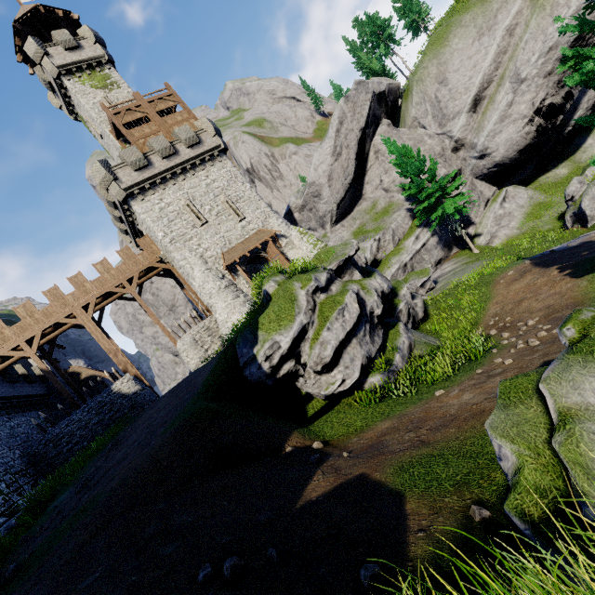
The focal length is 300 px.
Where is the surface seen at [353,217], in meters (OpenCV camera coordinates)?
(6.70, -9.58, 35.44)

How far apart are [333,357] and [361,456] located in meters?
3.83

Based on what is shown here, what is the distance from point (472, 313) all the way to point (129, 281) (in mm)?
26825

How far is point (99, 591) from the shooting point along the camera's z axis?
182 inches

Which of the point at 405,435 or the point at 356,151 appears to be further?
the point at 356,151

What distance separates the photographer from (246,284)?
25375 mm

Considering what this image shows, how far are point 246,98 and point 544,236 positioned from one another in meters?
77.1

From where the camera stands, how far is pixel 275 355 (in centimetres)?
1049

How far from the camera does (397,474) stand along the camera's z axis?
5559 millimetres

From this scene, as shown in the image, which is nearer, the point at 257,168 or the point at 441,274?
the point at 441,274

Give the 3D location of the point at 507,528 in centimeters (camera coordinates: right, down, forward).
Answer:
(257, 283, 365)

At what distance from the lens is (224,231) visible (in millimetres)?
26016

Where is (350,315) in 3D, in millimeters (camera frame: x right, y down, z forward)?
(1956, 675, 11078)

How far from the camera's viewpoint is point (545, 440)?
361cm

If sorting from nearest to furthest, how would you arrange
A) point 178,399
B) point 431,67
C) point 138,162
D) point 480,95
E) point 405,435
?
1. point 405,435
2. point 178,399
3. point 138,162
4. point 480,95
5. point 431,67

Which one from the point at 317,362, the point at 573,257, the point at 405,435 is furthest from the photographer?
the point at 573,257

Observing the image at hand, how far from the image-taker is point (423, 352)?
538 inches

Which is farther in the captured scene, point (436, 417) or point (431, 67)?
point (431, 67)

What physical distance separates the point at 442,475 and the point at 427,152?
34441mm

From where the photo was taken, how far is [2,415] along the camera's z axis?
20328mm

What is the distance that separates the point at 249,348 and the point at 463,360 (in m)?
7.83

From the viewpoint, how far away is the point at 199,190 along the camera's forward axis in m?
26.3

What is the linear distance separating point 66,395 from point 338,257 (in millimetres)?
22224
